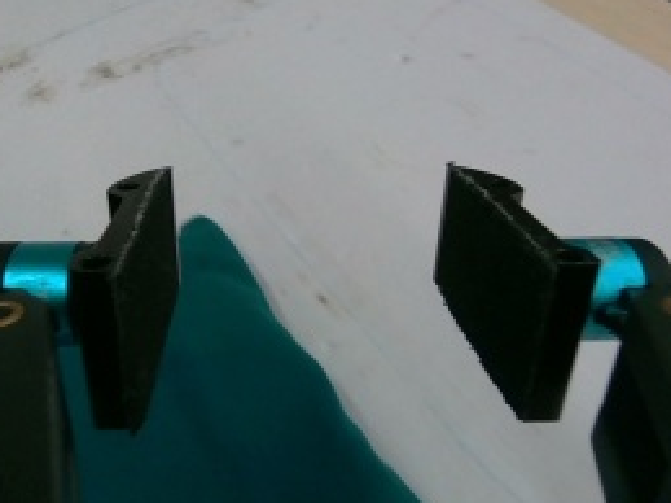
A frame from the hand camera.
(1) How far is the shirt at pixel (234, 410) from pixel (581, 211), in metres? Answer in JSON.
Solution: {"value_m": 0.161}
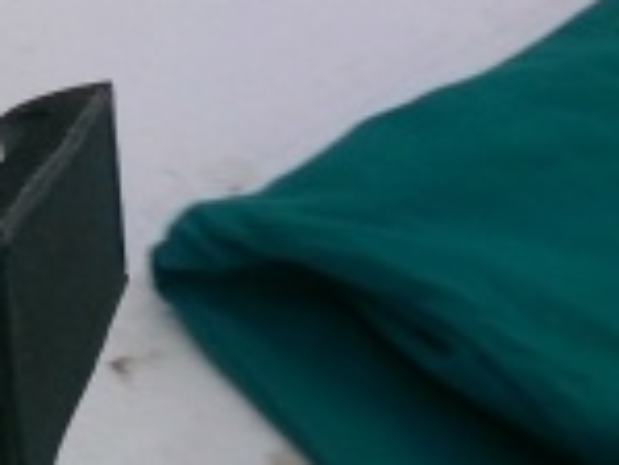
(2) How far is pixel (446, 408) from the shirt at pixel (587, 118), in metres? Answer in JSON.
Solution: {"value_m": 0.139}
